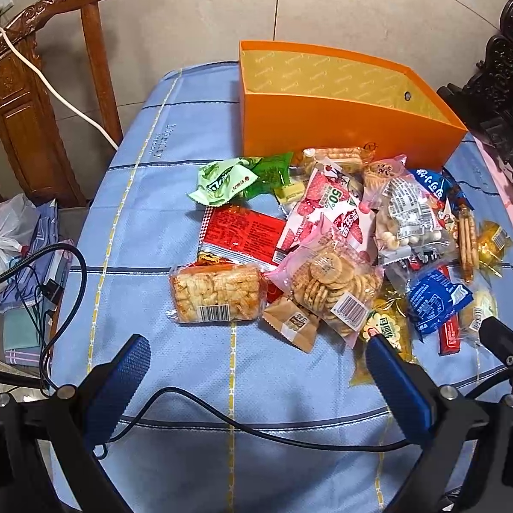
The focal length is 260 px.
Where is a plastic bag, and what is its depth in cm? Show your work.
Position in the image: (323, 276)
Edges: (309, 310), (359, 255)
Apparent size = √((359 − 309)² + (310 − 255)²) = 74 px
Physical size ≈ 6.5 cm
Depth = focal length × physical size / apparent size = 260 × 6.5 / 74 = 22.8 cm
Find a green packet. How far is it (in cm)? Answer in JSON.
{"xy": [223, 179], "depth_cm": 29.4}
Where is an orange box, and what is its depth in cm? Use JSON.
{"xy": [294, 100], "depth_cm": 24.1}
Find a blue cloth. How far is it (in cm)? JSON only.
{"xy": [190, 476], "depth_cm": 18.6}
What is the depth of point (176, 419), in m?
0.21
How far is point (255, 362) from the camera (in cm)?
23.9
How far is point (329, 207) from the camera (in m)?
0.25
